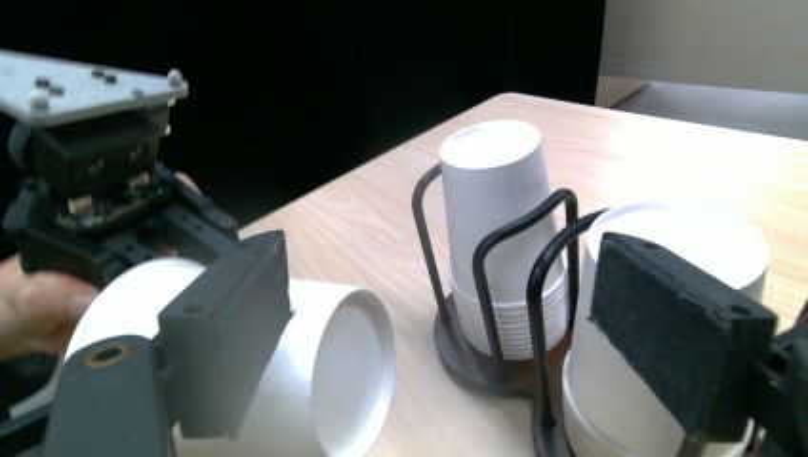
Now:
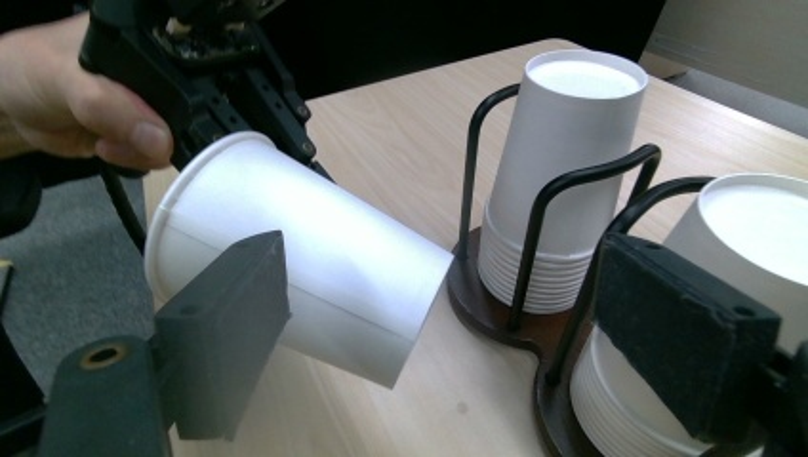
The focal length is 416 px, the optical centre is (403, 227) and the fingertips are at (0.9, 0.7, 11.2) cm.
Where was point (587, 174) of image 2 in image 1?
[511, 228]
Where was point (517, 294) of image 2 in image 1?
[492, 345]
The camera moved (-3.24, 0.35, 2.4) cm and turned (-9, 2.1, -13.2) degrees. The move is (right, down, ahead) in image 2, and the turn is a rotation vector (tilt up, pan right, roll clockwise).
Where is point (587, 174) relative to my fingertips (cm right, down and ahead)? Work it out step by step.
Match in image 1: (511, 228)
Lens distortion: small
Without the rotation = (511, 228) rotated by (9, -2.1, 13.2) degrees = (500, 186)
Shift in x = 500 - 587 = -87 px
Pixels from centre = 500 - 403 = 97 px
Depth = (focal length · move right - pixels from centre · move ahead) / shift = (416 · (-3.24) - 97 · 2.4) / (-87) = (-1347.84 - 232.8) / (-87) = -1580.64 / (-87) = 18.2 cm
Right of the camera = (x - centre x) · depth / focal length = (587 - 403) · 18.2 / 416 = 8.0 cm
Down from the camera = (y - centre y) · depth / focal length = (174 - 227) · 18.2 / 416 = -2.3 cm
From the fingertips = (right, down, depth) - fingertips = (8.0, -2.3, 18.2) - (0.9, 0.7, 11.2) = (7.1, -3.0, 7.0) cm
Between the fingers? no
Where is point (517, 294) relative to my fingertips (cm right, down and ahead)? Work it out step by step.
Match in image 1: (492, 345)
Lens distortion: small
Without the rotation = (492, 345) rotated by (9, -2.1, 13.2) degrees = (453, 292)
Shift in x = 453 - 517 = -64 px
Pixels from centre = 453 - 403 = 50 px
Depth = (focal length · move right - pixels from centre · move ahead) / shift = (416 · (-3.24) - 50 · 2.4) / (-64) = (-1347.84 - 120) / (-64) = -1467.84 / (-64) = 22.9 cm
Right of the camera = (x - centre x) · depth / focal length = (517 - 403) · 22.9 / 416 = 6.3 cm
Down from the camera = (y - centre y) · depth / focal length = (294 - 227) · 22.9 / 416 = 3.7 cm
From the fingertips = (right, down, depth) - fingertips = (6.3, 3.7, 22.9) - (0.9, 0.7, 11.2) = (5.4, 3.0, 11.7) cm
Between the fingers? no
